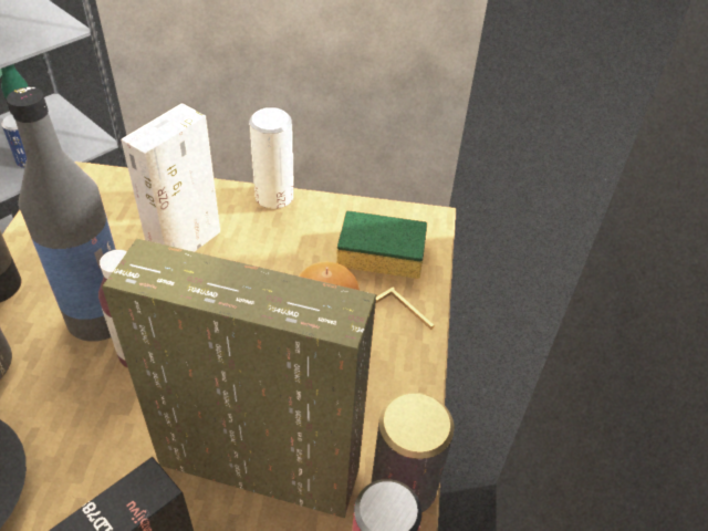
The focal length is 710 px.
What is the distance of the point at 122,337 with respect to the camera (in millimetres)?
558

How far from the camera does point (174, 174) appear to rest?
0.814 meters

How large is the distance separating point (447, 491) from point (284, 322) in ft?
3.855

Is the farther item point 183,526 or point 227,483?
point 227,483

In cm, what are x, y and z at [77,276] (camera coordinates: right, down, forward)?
(-28.6, 1.1, 73.5)

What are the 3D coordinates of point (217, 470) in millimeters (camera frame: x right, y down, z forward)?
(-131, 197, 683)

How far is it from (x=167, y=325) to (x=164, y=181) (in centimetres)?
32.0

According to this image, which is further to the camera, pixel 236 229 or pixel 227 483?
pixel 236 229

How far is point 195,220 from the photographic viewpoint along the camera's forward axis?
88.8 centimetres

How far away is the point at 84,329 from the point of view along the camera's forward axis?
2.614 ft

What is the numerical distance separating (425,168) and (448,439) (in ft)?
2.421

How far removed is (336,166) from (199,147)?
49.1 centimetres

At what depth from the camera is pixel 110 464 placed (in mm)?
710

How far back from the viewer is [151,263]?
0.533 m

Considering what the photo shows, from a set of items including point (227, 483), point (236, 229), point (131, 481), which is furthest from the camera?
point (236, 229)

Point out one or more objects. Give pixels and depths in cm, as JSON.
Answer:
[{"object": "can", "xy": [414, 444], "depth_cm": 60.3}, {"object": "box", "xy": [174, 179], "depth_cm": 81.9}]

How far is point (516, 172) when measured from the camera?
7.669 feet

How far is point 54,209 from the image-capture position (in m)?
0.674
